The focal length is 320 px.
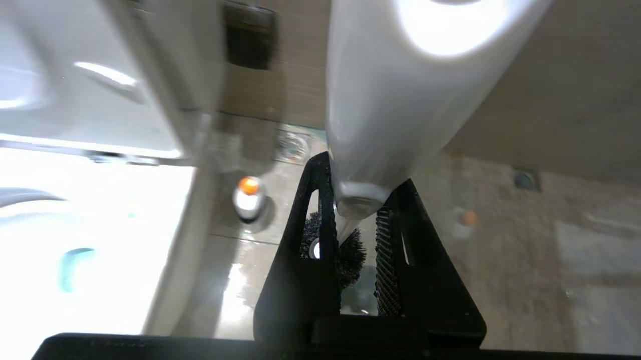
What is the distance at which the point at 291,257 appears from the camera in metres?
0.083

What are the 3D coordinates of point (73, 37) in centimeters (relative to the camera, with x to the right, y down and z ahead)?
(-21.0, -11.9, 27.2)

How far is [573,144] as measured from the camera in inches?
35.33

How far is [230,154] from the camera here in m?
0.948

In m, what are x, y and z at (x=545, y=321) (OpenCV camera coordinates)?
(0.613, 0.395, 0.884)

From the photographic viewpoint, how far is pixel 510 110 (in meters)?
0.791

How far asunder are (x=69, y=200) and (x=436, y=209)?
0.860 m

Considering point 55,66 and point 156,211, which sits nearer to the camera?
point 55,66

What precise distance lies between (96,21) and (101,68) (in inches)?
2.19

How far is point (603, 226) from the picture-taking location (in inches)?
40.65

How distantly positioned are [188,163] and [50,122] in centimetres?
16.3

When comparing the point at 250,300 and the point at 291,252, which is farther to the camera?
the point at 250,300

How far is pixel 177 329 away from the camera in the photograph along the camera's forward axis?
760mm

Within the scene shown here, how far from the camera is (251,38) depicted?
0.646 metres

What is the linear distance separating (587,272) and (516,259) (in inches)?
9.17

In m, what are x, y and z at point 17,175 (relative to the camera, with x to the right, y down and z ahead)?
(-0.415, -0.003, 0.438)

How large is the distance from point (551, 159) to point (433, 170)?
0.360m

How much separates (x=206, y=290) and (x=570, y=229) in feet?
3.579

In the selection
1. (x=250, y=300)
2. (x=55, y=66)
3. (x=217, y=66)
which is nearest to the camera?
(x=55, y=66)

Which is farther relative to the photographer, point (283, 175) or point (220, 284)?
point (283, 175)

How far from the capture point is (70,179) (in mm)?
448

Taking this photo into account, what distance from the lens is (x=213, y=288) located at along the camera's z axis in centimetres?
80.7

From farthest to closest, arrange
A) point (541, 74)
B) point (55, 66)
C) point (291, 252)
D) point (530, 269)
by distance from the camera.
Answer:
point (530, 269) → point (541, 74) → point (55, 66) → point (291, 252)
